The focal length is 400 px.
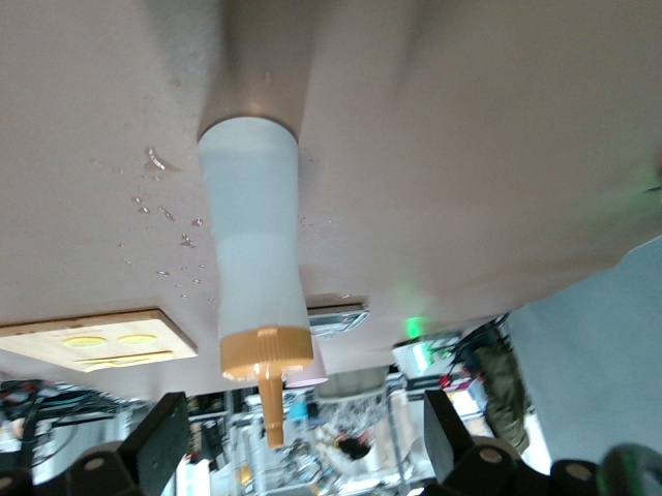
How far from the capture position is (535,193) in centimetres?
43.7

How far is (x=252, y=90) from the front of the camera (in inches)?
9.49

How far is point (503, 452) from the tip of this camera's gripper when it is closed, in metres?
0.082

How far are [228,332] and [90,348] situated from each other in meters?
0.595

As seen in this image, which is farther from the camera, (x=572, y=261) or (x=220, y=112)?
(x=572, y=261)

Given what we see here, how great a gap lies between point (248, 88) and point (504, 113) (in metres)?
0.189

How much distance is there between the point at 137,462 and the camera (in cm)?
11.2

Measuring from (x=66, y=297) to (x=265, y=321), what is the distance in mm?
409

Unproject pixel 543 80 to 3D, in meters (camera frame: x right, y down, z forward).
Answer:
(0.144, -0.116, 0.272)

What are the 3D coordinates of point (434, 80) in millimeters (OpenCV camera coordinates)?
(66, -110, 257)

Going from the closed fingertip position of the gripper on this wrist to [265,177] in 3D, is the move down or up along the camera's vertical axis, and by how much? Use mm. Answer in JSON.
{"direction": "up", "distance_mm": 105}

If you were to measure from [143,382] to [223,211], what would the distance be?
1186 millimetres

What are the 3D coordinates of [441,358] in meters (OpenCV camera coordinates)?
(0.345, 0.347, 1.278)

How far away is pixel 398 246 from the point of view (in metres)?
0.519

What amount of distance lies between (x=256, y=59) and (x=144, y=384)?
130.6 cm

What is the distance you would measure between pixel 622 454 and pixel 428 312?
2.258ft

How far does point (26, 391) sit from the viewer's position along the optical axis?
0.988 metres

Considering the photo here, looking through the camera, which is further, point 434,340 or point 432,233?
point 434,340

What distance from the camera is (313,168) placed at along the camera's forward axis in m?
0.328

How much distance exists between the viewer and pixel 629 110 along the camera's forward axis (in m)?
0.319

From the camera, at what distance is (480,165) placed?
36.3 centimetres

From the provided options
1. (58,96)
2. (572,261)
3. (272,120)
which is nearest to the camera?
(58,96)

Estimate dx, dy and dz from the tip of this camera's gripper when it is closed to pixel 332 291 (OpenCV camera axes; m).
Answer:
(0.009, 0.010, 0.500)

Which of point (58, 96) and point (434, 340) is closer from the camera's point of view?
point (58, 96)

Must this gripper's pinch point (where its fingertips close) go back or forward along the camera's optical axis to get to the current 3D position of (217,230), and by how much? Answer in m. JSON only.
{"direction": "forward", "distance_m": 0.086}

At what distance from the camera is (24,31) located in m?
0.186

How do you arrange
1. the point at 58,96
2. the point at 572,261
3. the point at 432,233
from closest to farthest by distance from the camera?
the point at 58,96 → the point at 432,233 → the point at 572,261
